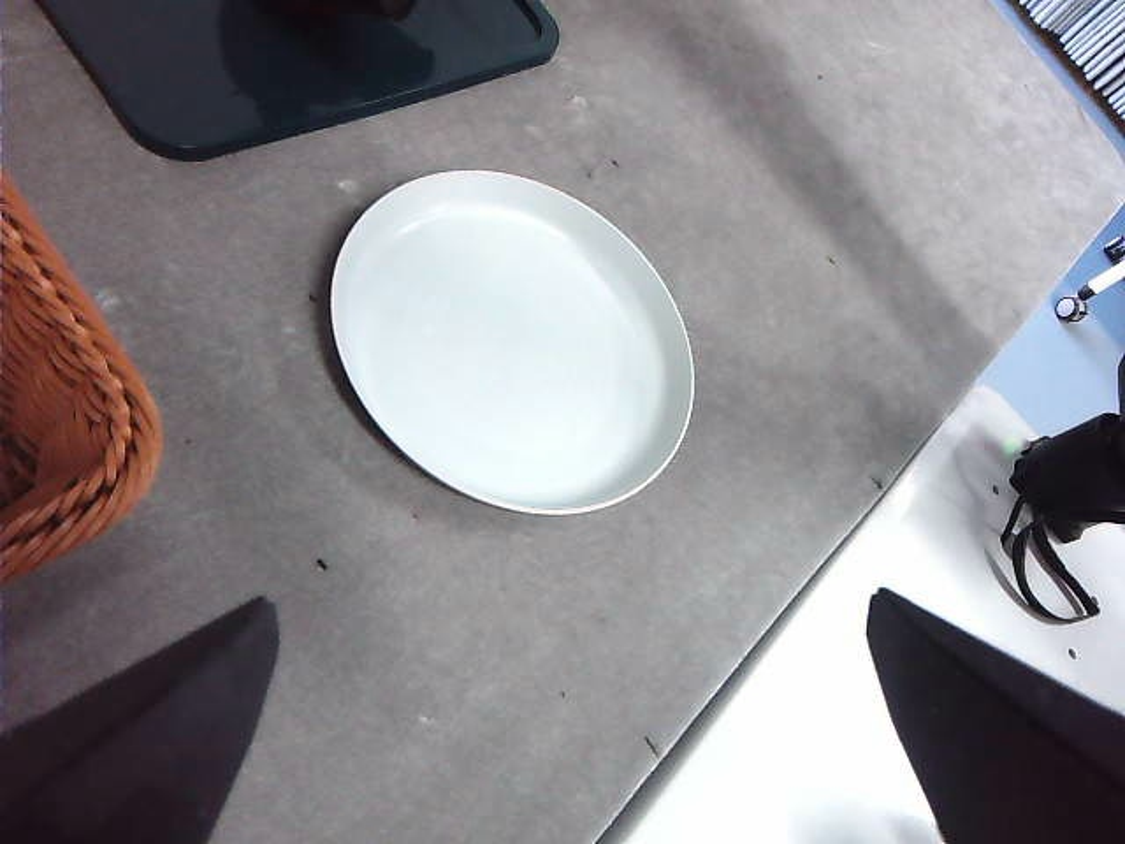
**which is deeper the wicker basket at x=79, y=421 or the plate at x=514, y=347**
the plate

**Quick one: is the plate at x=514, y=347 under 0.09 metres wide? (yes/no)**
no

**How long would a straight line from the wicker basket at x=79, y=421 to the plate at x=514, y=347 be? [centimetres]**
19.4 centimetres

